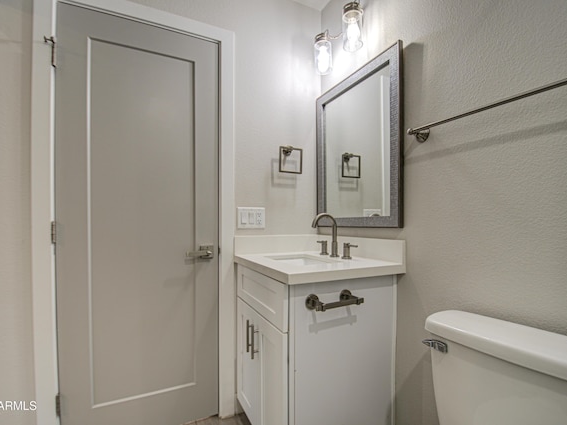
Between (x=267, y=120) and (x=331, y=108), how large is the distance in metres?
0.40

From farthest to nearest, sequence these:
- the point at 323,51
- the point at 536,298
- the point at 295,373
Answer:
the point at 323,51 > the point at 295,373 > the point at 536,298

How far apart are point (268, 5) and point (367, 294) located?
5.72ft

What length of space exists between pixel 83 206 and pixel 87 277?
1.07 ft

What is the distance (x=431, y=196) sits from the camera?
1.03 m

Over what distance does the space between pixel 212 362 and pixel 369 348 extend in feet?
2.77

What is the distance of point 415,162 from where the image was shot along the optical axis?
110cm

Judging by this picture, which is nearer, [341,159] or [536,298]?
[536,298]

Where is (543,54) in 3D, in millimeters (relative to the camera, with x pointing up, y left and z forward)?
(445, -733, 732)

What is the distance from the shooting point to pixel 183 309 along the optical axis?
4.49 ft

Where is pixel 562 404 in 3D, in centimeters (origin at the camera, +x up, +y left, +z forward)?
(-41, -60, 56)

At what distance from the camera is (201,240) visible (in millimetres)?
1414

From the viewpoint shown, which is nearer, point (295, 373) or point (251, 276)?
point (295, 373)

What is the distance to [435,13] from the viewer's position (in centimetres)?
102

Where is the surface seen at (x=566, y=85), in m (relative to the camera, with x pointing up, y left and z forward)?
(0.33, -0.75, 0.68)

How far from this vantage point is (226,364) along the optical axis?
1.44 meters

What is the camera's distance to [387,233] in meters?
1.24

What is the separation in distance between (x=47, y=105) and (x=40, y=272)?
73cm

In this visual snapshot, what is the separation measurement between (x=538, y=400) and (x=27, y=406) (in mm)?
1832

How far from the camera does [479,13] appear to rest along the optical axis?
2.88 ft

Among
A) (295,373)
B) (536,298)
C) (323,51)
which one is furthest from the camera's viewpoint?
(323,51)

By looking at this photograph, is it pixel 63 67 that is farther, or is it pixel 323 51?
pixel 323 51

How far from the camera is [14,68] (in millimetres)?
1156
